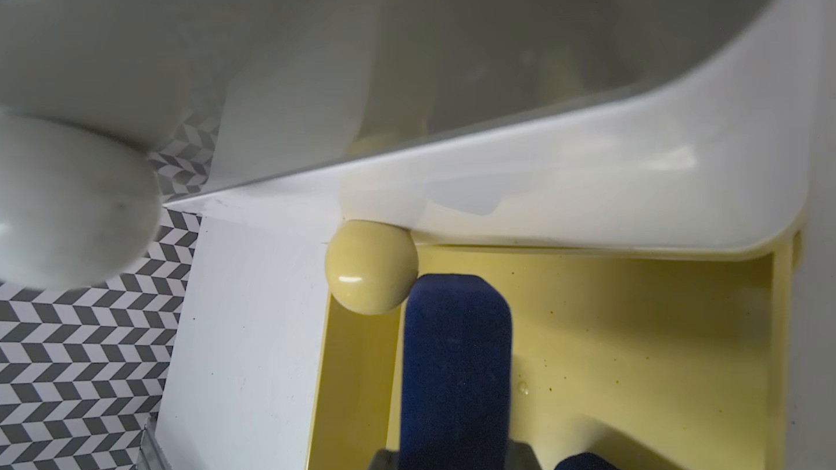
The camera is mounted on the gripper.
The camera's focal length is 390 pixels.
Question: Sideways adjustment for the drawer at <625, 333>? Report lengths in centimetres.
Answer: 8.1 right

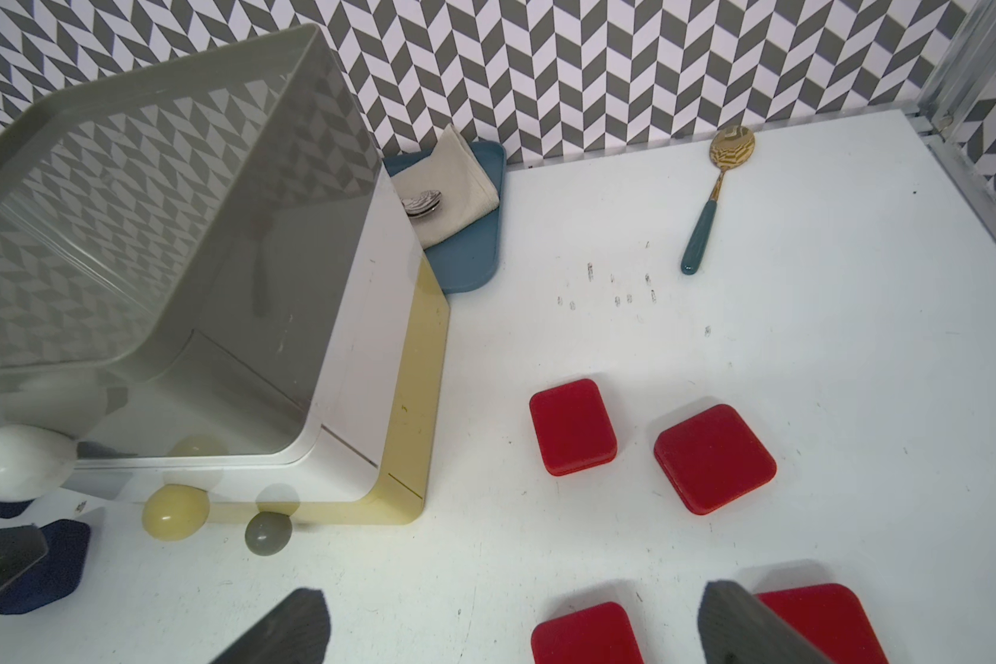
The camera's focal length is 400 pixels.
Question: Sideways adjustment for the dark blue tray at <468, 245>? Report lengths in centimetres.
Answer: 2.3 left

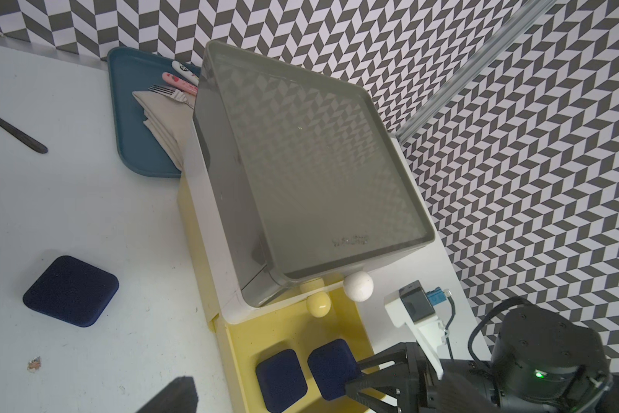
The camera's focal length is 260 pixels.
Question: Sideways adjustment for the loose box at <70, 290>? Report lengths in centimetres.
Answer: 24.0 left

